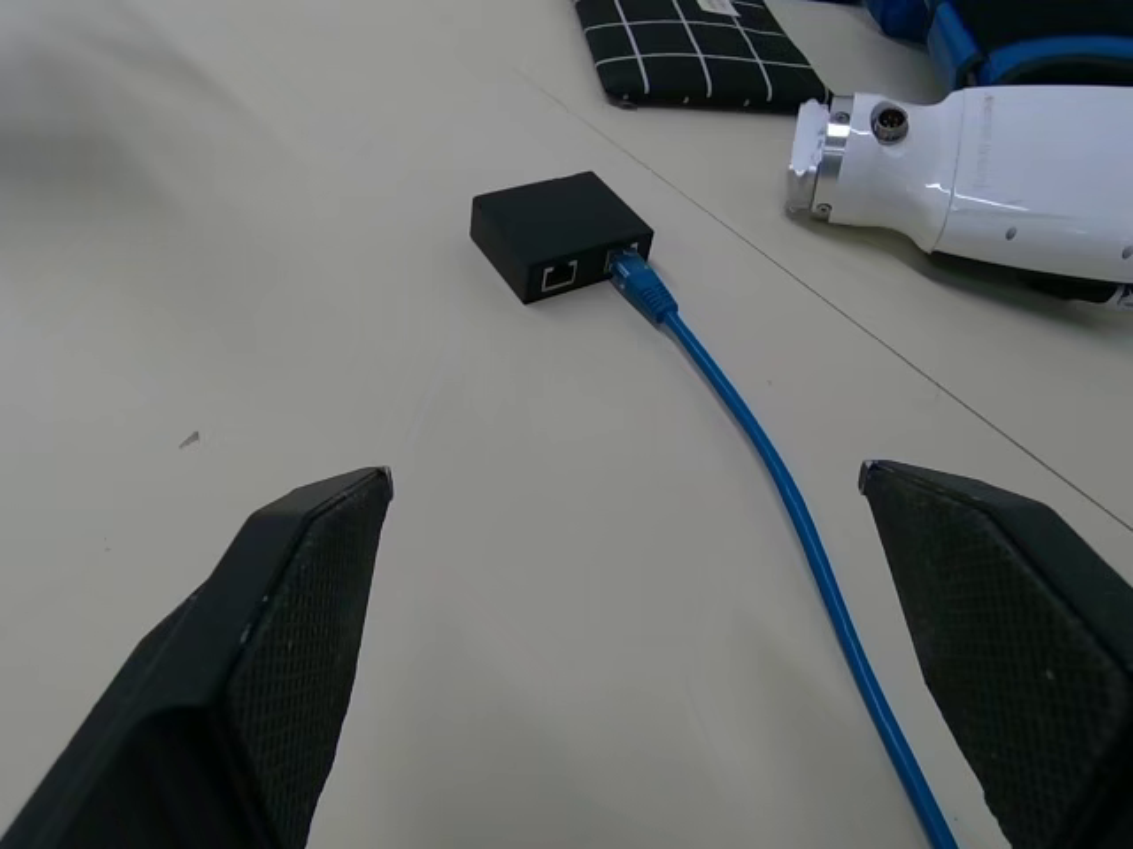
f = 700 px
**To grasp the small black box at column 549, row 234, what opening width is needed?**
Somewhere near 60mm.

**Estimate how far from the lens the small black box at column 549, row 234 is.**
Its depth is about 254mm.

